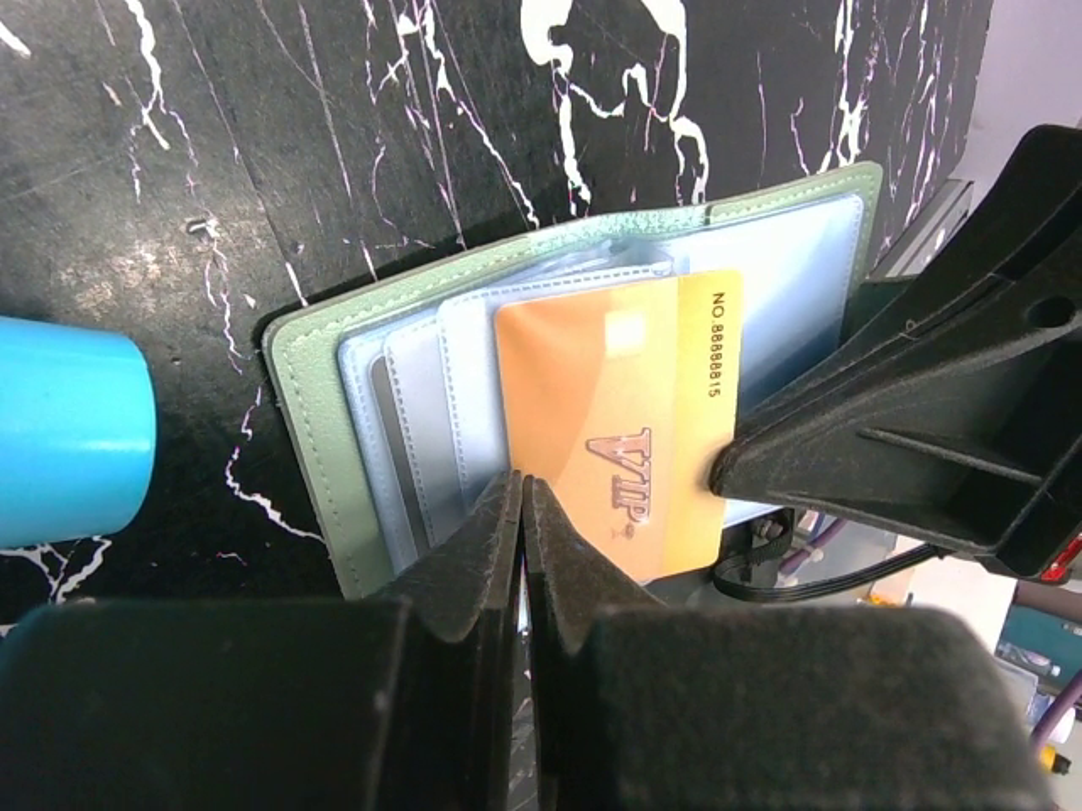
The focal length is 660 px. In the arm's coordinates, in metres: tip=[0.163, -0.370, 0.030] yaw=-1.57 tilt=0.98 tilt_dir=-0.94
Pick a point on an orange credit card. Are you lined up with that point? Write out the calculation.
Orange credit card: at (609, 408)
Spot straight below the gripper: (471, 471)
Gap right in the picture ≈ 0.012 m
Gap up in the picture ≈ 0.020 m
Picture right, in the arm's axes = (cos(yaw), sin(yaw)) = (cos(-1.57), sin(-1.57)) = (0.001, -1.000)
Picture up, in the arm's axes = (-sin(yaw), cos(yaw)) = (1.000, 0.001)
Move = gap right * picture right + gap up * picture up = 0.012 * (0.001, -1.000) + 0.020 * (1.000, 0.001) = (0.020, -0.012) m
Goal = tip + move = (0.163, -0.370) + (0.020, -0.012) = (0.183, -0.382) m
Length of the move = sqrt(0.020^2 + (-0.012)^2) = 0.023 m
Lined up (within 0.02 m)? 0.023 >= 0.02, so no
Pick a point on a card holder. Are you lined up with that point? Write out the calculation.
Card holder: at (323, 377)
Spot straight below the gripper: (471, 471)
Gap right in the picture ≈ -0.040 m
Gap up in the picture ≈ 0.034 m
Picture right, in the arm's axes = (cos(yaw), sin(yaw)) = (cos(-1.57), sin(-1.57)) = (0.001, -1.000)
Picture up, in the arm's axes = (-sin(yaw), cos(yaw)) = (1.000, 0.001)
Move = gap right * picture right + gap up * picture up = -0.040 * (0.001, -1.000) + 0.034 * (1.000, 0.001) = (0.034, 0.040) m
Goal = tip + move = (0.163, -0.370) + (0.034, 0.040) = (0.197, -0.330) m
Length of the move = sqrt(0.034^2 + 0.040^2) = 0.052 m
Lined up (within 0.02 m)? 0.052 >= 0.02, so no
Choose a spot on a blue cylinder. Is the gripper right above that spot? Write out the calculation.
Blue cylinder: at (68, 431)
Spot straight below the gripper: (471, 471)
Gap right in the picture ≈ -0.084 m
Gap up in the picture ≈ 0.044 m
Picture right, in the arm's axes = (cos(yaw), sin(yaw)) = (cos(-1.57), sin(-1.57)) = (0.001, -1.000)
Picture up, in the arm's axes = (-sin(yaw), cos(yaw)) = (1.000, 0.001)
Move = gap right * picture right + gap up * picture up = -0.084 * (0.001, -1.000) + 0.044 * (1.000, 0.001) = (0.044, 0.084) m
Goal = tip + move = (0.163, -0.370) + (0.044, 0.084) = (0.207, -0.286) m
Length of the move = sqrt(0.044^2 + 0.084^2) = 0.095 m
Lined up (within 0.02 m)? 0.095 >= 0.02, so no
